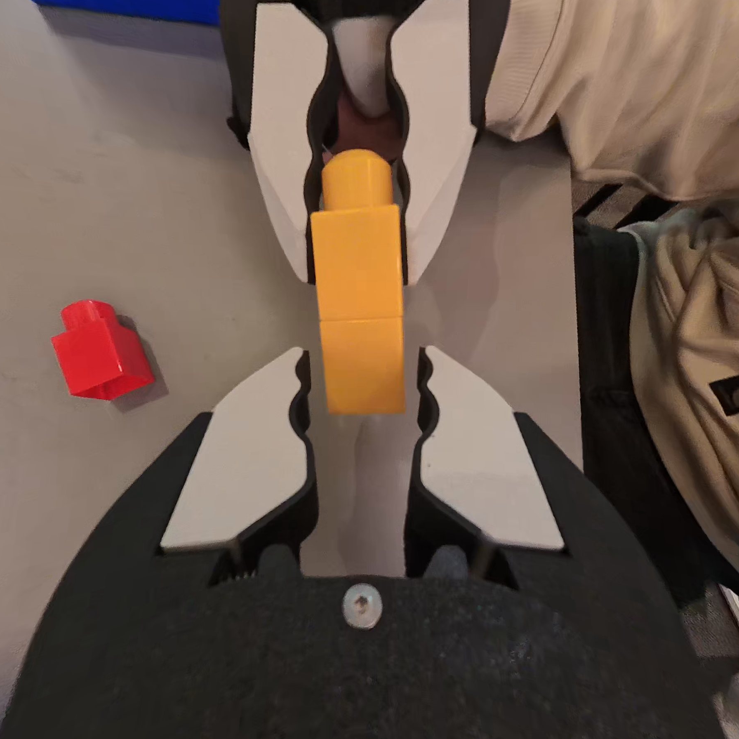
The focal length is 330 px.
Give the depth of the spot at (62, 459) relative to the camera. Roughly is fine. Spell it out.

eight inches

Let me know the depth of the spot at (407, 58). Roughly is fine. Spell it out.

five inches

The spot at (281, 359) closer than 2.4 inches to the lens? (yes/no)

no

What is the distance between the camera and the spot at (198, 106)? Roughly is fine. Spell it out.

ten inches

From where this photo was taken, how far away is the spot at (666, 89)? Roughly is fine. Spell it out.

ten inches

I need to know: is the spot at (640, 313) over 12 inches from the camera? (yes/no)

yes

How much distance separates the camera from the spot at (680, 388)? Roughly is fine. Spell it out.

fourteen inches

I need the actual distance from the spot at (62, 459) to the spot at (407, 58), not the on-screen one. Roughly is fine. Spell it out.

eleven inches

